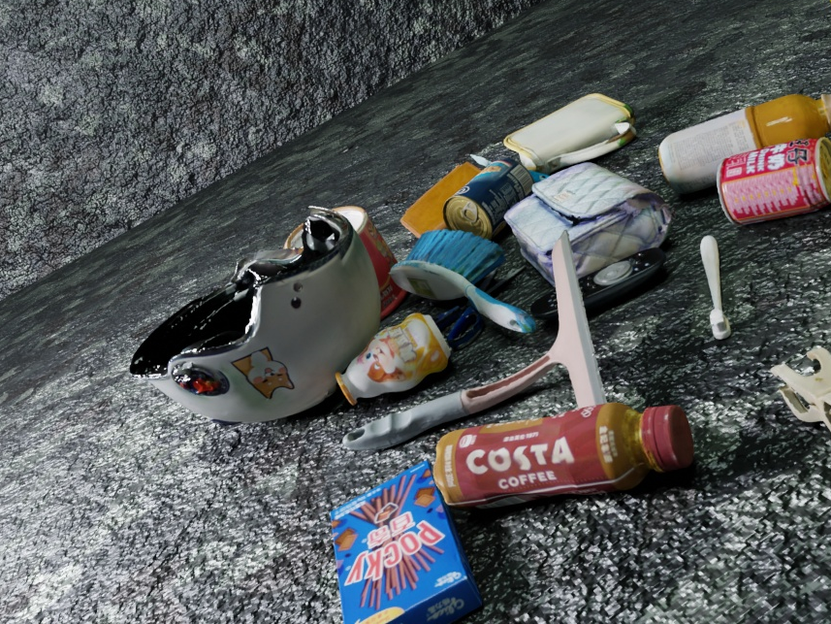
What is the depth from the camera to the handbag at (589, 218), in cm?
94.3
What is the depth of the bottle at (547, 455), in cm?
60.1
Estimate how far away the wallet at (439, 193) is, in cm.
125.6
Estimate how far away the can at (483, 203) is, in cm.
114.8
